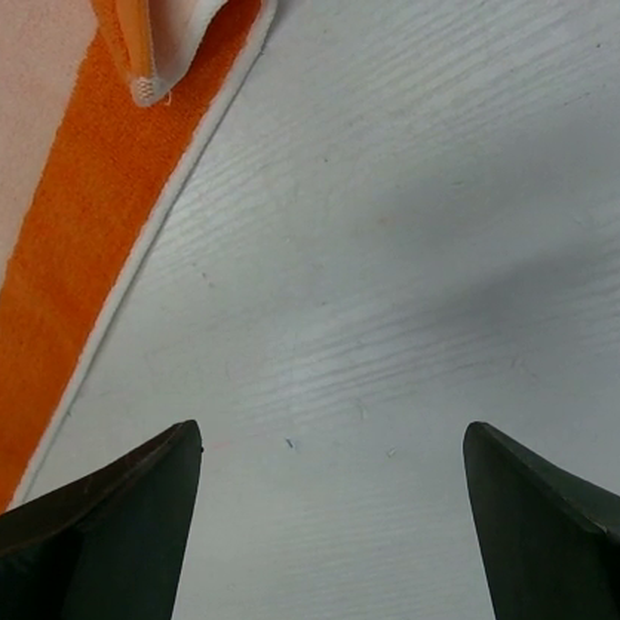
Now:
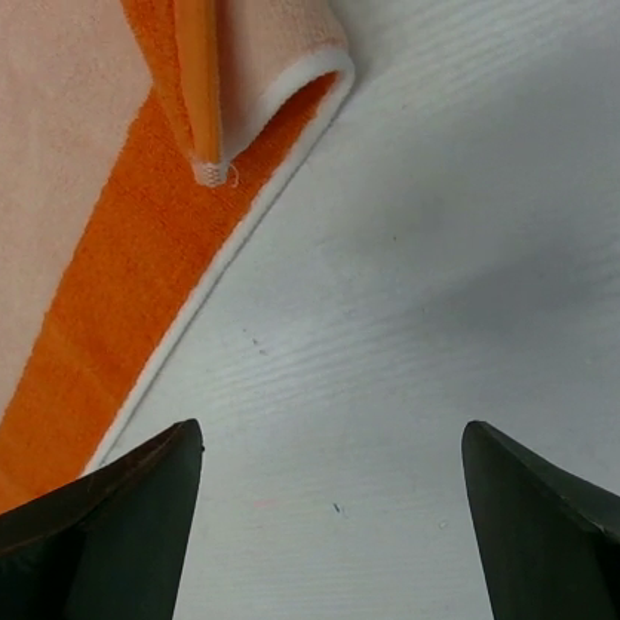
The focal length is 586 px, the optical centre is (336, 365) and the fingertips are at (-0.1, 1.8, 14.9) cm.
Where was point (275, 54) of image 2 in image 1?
out of view
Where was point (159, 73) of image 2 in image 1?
[99, 7]
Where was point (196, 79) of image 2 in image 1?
[127, 0]
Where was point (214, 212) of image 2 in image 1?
[159, 145]
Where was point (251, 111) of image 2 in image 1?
[184, 36]
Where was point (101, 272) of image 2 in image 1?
[59, 213]
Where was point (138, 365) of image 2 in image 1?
[96, 306]
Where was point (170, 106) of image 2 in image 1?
[108, 33]
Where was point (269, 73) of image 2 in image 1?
out of view
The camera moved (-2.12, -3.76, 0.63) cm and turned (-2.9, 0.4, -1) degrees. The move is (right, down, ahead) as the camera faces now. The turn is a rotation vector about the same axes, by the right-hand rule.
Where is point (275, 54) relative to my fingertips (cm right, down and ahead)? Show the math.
Match in image 1: out of view, so can't triangulate
Depth by eye ~ 14.9 cm
Right of the camera = (x - centre x) * depth / focal length = (275 - 336) * 14.9 / 586 = -1.6 cm
Down from the camera = (y - centre y) * depth / focal length = (54 - 365) * 14.9 / 586 = -7.9 cm
From the fingertips = (right, down, depth) - fingertips = (-1.6, -7.9, 14.9) - (-0.1, 1.8, 14.9) = (-1.5, -9.7, 0.0) cm
Would the fingertips close on that exact spot? no
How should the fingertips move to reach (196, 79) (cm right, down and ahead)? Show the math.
Match in image 1: (127, 0)
Lens distortion: small
Without the rotation = (127, 0) rotated by (2.9, -0.4, 1) degrees = (122, -47)
Shift in y = -47 - 79 = -126 px
Pixels from centre = -47 - 365 = -412 px
Depth = (focal length * move down - pixels from centre * move ahead) / shift = (586 * (-3.76) - (-412) * 0.63) / (-126) = (-2203.36 - (-259.56)) / (-126) = -1943.8 / (-126) = 15.4 cm
Right of the camera = (x - centre x) * depth / focal length = (196 - 336) * 15.4 / 586 = -3.7 cm
Down from the camera = (y - centre y) * depth / focal length = (79 - 365) * 15.4 / 586 = -7.5 cm
From the fingertips = (right, down, depth) - fingertips = (-3.7, -7.5, 15.4) - (-0.1, 1.8, 14.9) = (-3.6, -9.3, 0.5) cm
Would the fingertips close on that exact spot? no
